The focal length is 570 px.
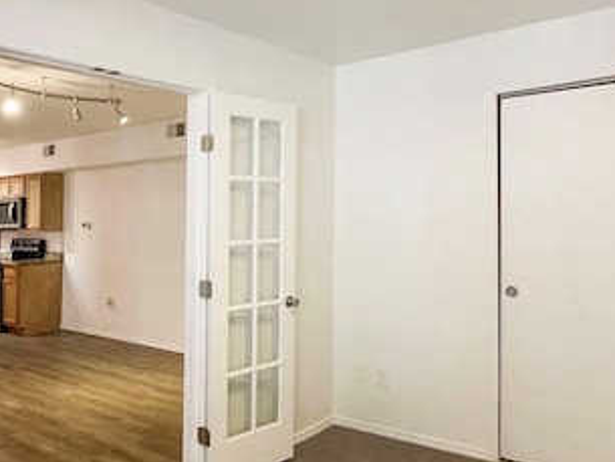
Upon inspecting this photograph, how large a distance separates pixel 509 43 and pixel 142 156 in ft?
13.1

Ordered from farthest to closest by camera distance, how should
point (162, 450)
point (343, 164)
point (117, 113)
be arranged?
point (117, 113), point (343, 164), point (162, 450)

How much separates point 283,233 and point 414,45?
4.52 ft

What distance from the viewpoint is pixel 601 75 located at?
3.33 metres

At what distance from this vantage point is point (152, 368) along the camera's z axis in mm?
5475

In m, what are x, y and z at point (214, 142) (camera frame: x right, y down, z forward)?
(-0.49, -0.44, 2.91)

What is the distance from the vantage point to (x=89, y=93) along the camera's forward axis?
4.65 m

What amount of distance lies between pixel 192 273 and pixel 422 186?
5.30 feet

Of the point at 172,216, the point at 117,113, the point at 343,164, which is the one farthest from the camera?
the point at 172,216

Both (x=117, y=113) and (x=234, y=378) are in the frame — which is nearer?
(x=234, y=378)

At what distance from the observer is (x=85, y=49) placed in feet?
7.64

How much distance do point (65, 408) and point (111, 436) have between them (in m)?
0.75

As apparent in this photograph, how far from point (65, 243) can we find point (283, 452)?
18.0ft

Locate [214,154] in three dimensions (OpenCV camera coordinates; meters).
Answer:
(-0.49, -0.38, 2.90)

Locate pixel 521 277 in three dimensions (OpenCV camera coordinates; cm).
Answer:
(115, 28, 352)

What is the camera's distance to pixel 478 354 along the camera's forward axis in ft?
11.7

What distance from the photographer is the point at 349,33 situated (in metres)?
3.36

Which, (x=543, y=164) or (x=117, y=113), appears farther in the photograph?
(x=117, y=113)

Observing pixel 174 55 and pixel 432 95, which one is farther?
pixel 432 95

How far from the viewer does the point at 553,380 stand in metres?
3.41

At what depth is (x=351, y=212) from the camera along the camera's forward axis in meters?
3.99

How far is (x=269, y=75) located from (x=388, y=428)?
232cm

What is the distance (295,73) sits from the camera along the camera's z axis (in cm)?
366
